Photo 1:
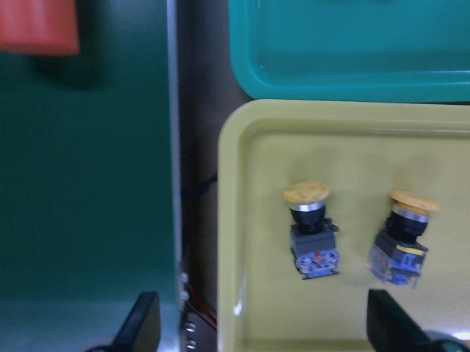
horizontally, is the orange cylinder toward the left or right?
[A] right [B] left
B
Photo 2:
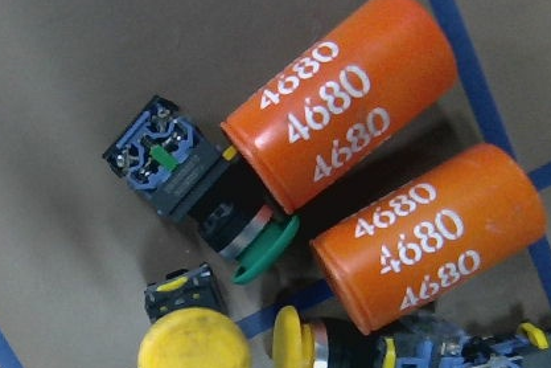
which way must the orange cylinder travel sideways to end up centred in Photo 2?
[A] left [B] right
A
